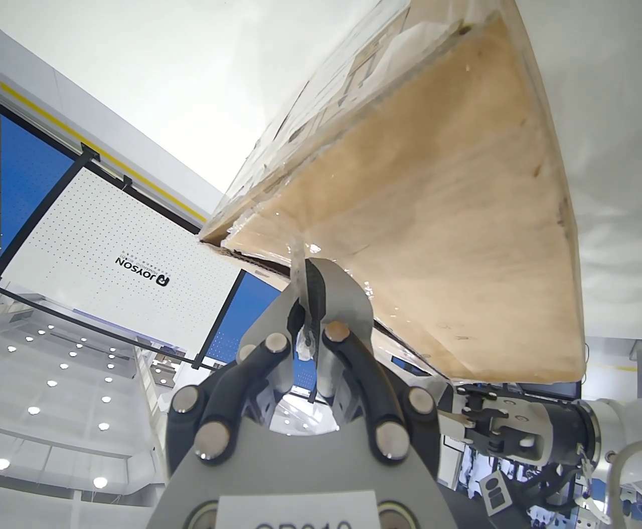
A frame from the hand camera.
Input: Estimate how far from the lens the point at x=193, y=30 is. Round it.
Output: approximately 20 cm
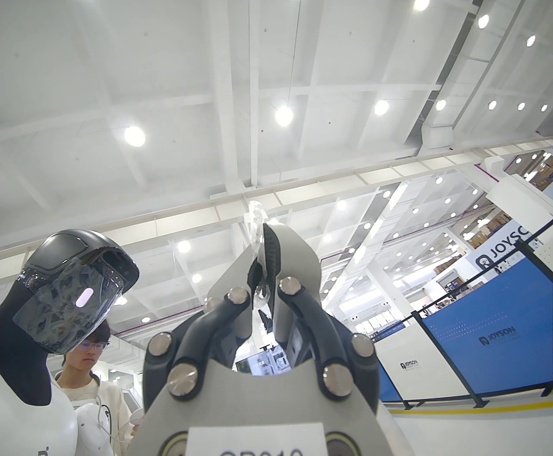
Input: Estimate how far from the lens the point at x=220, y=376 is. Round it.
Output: approximately 8 cm
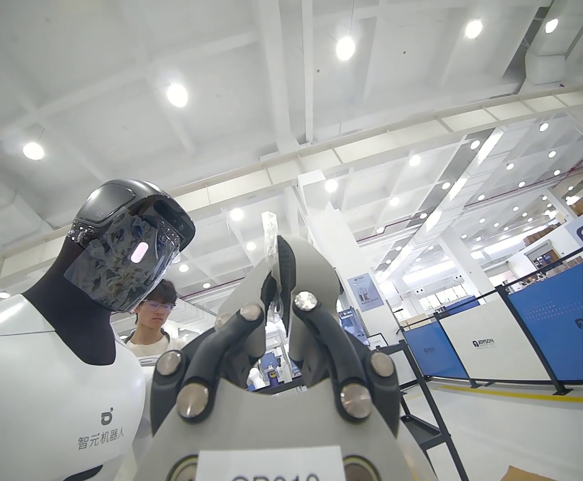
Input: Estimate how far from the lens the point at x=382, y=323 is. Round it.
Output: approximately 323 cm
